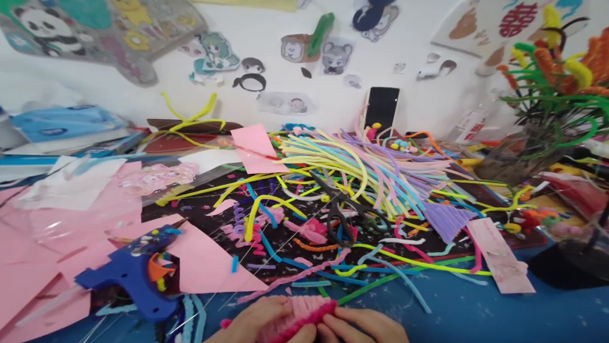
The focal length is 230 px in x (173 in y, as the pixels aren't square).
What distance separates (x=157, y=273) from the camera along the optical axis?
0.808 ft

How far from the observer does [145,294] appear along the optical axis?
218 millimetres

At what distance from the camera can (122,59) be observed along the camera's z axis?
47.1 cm

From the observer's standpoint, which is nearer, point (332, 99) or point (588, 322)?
point (588, 322)

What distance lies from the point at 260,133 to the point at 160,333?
1.460 ft

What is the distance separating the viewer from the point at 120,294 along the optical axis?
0.232 m

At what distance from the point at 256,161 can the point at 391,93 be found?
0.408 meters

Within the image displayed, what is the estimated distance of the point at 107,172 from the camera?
0.391 m

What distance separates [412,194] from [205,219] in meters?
0.328

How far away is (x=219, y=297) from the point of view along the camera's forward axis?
243 mm

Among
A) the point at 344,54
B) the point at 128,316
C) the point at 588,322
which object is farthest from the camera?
the point at 344,54

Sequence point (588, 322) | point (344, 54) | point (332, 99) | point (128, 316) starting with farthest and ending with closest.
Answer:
point (332, 99) > point (344, 54) > point (588, 322) > point (128, 316)

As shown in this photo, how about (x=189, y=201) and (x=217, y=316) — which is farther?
(x=189, y=201)

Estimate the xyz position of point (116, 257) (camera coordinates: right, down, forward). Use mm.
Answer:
(-204, 124, 245)

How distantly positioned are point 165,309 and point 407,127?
74.1 cm

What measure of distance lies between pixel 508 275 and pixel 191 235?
16.21 inches

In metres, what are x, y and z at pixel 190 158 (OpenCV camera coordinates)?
(-0.215, -0.030, 0.446)

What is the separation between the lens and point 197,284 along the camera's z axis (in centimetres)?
24.4

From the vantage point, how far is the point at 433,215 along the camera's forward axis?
14.20 inches

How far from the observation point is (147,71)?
496 mm

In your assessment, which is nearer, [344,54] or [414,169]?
[414,169]

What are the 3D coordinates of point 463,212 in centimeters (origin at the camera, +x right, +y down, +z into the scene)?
(25.4, 8.7, 36.3)

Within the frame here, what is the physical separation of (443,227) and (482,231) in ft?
0.171
